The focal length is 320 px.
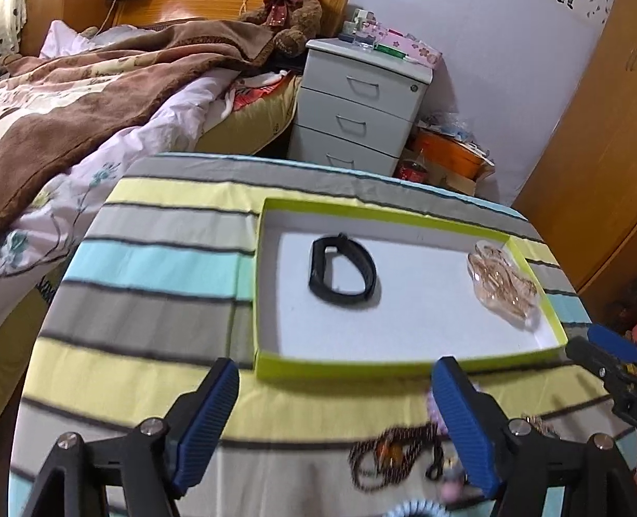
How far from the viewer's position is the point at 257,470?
0.488 feet

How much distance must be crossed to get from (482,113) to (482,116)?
13 millimetres

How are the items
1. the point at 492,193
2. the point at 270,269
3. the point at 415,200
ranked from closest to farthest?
the point at 270,269
the point at 415,200
the point at 492,193

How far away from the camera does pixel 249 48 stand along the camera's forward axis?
89.2cm

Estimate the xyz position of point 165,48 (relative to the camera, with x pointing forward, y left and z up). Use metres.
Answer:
(0.881, 0.563, 0.771)

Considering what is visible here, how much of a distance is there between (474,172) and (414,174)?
0.283 m

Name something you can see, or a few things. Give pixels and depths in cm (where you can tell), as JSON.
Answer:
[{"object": "teddy bear", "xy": [286, 3]}, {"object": "bench", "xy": [141, 283], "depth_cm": 21.9}, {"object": "green-rimmed tray", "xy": [390, 365], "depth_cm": 18.2}, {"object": "grey three-drawer nightstand", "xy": [359, 107], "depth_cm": 93.7}, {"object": "unmade bed", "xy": [78, 117]}, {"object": "brown blanket", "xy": [95, 92], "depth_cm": 64.8}]

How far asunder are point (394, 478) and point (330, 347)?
0.099 meters

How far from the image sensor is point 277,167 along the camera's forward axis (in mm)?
369

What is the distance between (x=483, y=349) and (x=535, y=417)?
81mm

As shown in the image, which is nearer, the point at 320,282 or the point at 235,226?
the point at 320,282

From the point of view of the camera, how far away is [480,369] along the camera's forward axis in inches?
8.50

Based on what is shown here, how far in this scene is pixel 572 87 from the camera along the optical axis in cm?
91.9

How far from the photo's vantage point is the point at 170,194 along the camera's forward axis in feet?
0.980

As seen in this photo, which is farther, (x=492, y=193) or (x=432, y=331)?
(x=492, y=193)

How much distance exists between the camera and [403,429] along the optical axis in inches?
6.86

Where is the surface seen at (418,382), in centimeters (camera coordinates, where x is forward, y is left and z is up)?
(20.9, -7.2, -8.9)

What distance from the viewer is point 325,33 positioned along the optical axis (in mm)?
1072
